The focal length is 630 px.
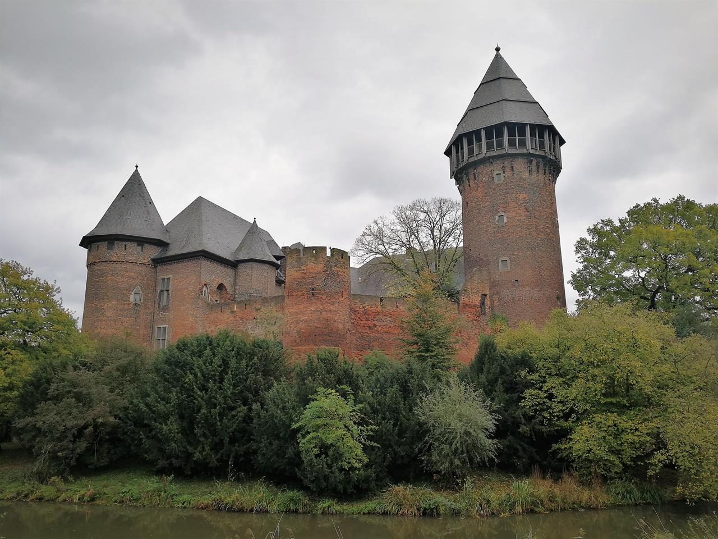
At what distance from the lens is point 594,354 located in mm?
16844

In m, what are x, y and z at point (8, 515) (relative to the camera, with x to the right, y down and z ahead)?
(-8.74, 6.12, 15.59)

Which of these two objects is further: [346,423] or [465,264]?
[465,264]

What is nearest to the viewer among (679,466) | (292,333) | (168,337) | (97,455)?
(679,466)

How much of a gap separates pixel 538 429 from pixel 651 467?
3143 millimetres

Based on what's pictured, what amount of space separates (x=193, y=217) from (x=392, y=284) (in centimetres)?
1057

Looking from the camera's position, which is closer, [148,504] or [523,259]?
[148,504]

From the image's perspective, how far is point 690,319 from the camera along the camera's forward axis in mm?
23281

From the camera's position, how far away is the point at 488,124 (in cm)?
3012

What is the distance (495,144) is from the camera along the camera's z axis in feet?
98.4

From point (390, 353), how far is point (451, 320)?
2797 millimetres

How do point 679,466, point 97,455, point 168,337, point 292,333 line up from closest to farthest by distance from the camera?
point 679,466 → point 97,455 → point 292,333 → point 168,337

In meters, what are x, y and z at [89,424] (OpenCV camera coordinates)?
(-8.29, 4.75, 19.22)

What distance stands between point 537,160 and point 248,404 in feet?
60.6

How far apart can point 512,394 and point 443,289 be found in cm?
1153

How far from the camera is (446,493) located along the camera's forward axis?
16188 mm

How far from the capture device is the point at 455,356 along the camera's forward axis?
25.2 metres

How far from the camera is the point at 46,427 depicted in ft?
59.6

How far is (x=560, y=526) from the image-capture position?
14.0 meters

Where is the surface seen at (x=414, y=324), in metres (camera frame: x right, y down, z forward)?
(1.91, 1.88, 21.44)

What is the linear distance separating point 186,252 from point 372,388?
14.2 m

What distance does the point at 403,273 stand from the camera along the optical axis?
30.5 metres

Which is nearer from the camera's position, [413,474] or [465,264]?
[413,474]
